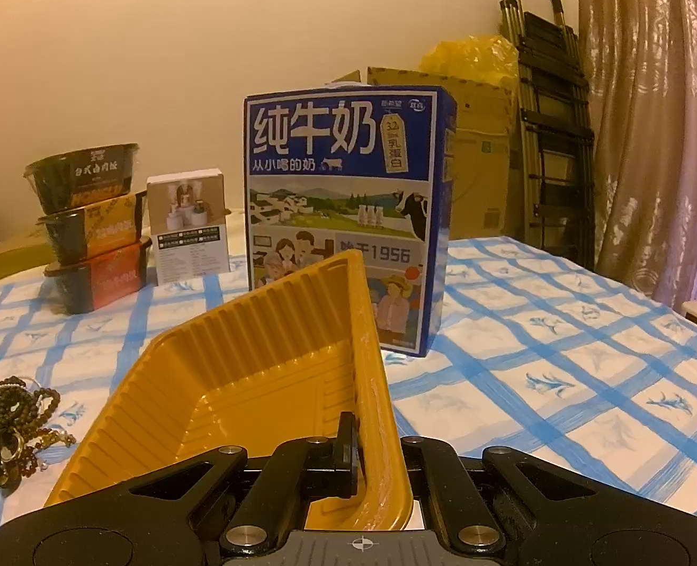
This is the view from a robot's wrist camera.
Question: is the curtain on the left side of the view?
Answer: No, the curtain is on the right side.

Question: Estimate depth: the checked tablecloth at pixel x=575, y=363. Use a full sentence.
Answer: The distance between the lens and the checked tablecloth at pixel x=575, y=363 is 39.0 cm.

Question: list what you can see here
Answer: A gripper holding a yellow plastic basket, a blue milk carton box, three stacked tubs, a small white box, dark beads, a blue and white checked cloth, cardboard boxes, a yellow plastic bag, a black folded ladder-like frame and a curtain.

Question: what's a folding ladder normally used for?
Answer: climbing to reach high places

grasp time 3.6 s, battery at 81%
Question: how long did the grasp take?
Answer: 3.6 s

